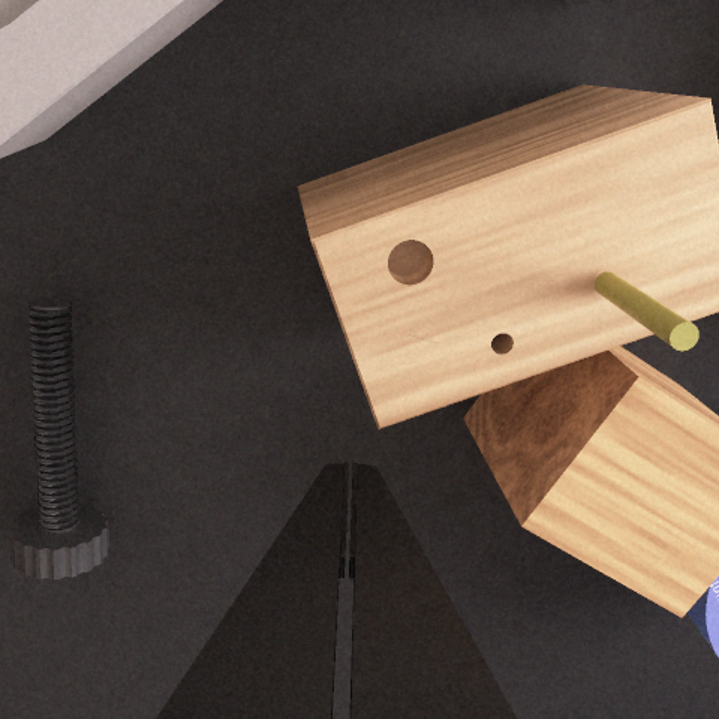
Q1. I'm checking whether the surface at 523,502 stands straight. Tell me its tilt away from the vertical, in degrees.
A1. 0

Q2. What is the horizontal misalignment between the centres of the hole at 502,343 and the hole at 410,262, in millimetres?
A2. 23

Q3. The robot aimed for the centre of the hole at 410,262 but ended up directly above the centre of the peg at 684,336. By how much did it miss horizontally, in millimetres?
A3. 36

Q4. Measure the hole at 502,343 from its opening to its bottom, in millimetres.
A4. 8

